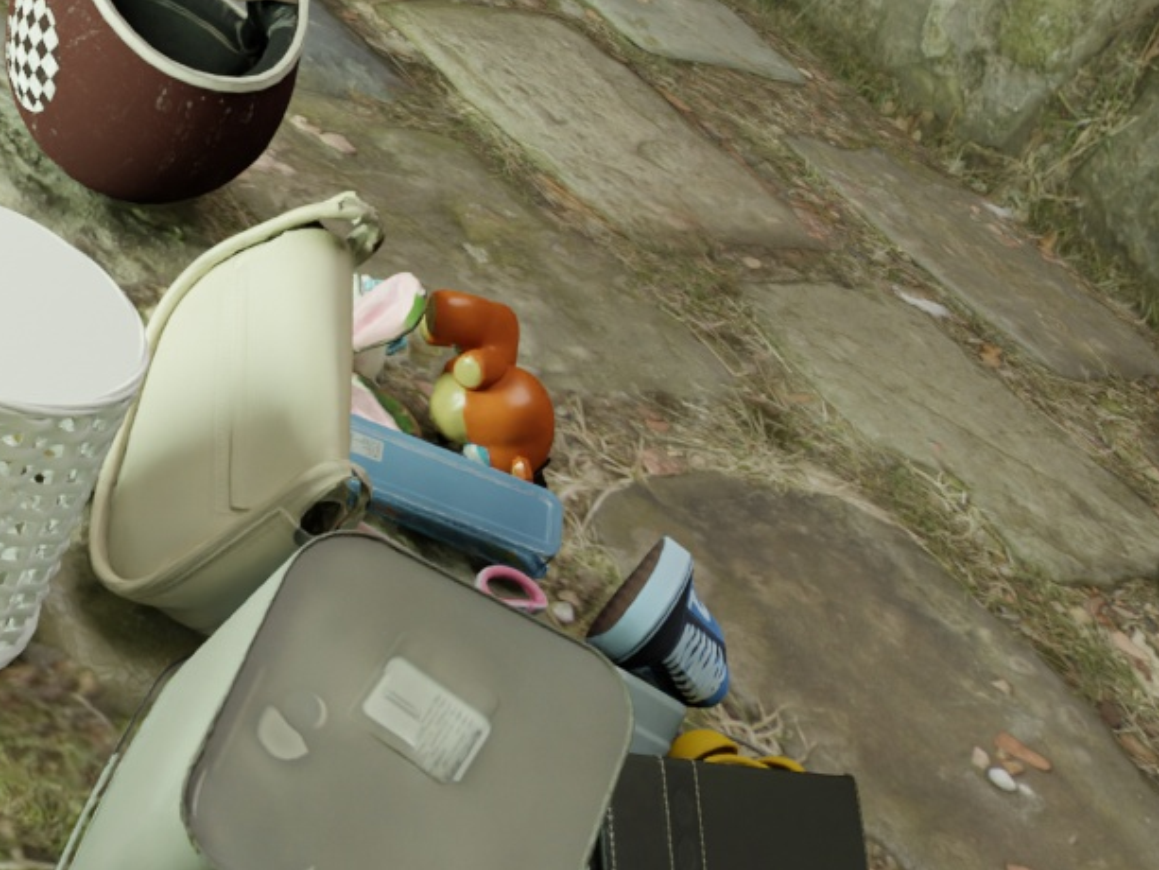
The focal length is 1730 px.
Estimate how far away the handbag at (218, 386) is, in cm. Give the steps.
Opposite edges: (340, 193), (206, 634)
Actual size parallel to the image plane ≈ 26.9 cm
Apparent size = √((340 − 206)² + (634 − 193)²) = 461 px
Distance from the camera = focal length × actual size ÷ apparent size = 1730 × 26.9 ÷ 461 = 100.9 cm
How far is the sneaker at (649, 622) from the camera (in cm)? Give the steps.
Opposite edges: (609, 598), (729, 692)
Actual size parallel to the image plane ≈ 9.8 cm
Apparent size = √((729 − 609)² + (692 − 598)²) = 152 px
Distance from the camera = focal length × actual size ÷ apparent size = 1730 × 9.8 ÷ 152 = 111.5 cm
